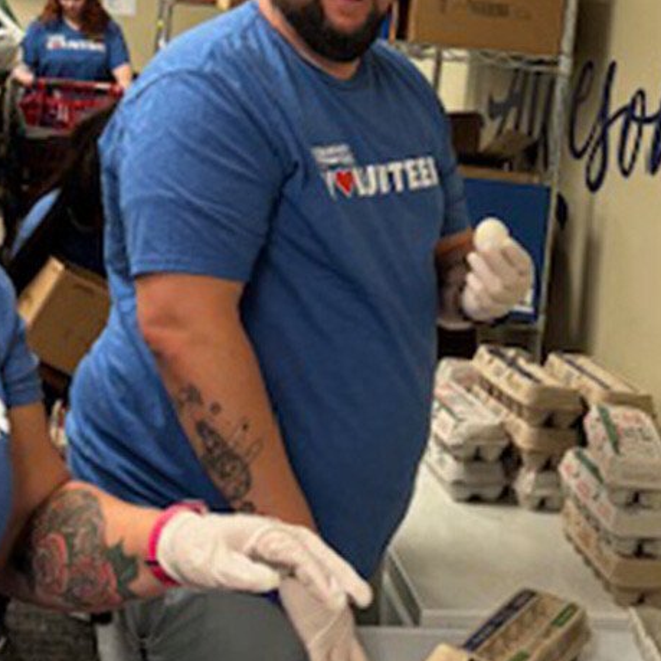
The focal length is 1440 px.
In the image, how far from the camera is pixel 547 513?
9.14 ft

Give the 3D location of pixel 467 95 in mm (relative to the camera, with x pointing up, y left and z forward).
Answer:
(790, -461, 4787)

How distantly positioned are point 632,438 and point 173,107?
3.76 ft

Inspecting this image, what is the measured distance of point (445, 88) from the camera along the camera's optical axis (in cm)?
516

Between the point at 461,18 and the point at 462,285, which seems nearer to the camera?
the point at 462,285

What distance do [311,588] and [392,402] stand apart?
1.44ft

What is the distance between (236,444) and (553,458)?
115 centimetres

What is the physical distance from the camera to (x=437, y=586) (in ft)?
7.61

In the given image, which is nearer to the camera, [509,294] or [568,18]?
[509,294]

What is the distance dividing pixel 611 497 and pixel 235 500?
2.68 ft

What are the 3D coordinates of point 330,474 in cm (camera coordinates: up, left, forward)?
(-19, 0, 193)

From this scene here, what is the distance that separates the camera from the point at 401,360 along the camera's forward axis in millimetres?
1952

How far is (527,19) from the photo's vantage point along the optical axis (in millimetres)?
3478

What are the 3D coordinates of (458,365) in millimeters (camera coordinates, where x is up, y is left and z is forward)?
(-75, -287, 3228)

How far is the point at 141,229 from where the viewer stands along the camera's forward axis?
1.82 metres

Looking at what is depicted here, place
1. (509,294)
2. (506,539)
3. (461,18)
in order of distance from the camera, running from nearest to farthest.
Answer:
1. (509,294)
2. (506,539)
3. (461,18)

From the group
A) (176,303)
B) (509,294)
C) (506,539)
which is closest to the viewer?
(176,303)

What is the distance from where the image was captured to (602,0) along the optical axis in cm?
354

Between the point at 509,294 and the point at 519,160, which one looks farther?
the point at 519,160

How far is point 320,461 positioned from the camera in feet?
6.29

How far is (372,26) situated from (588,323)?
68.2 inches

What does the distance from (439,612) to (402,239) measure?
0.59 metres

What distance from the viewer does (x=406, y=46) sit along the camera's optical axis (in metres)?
3.91
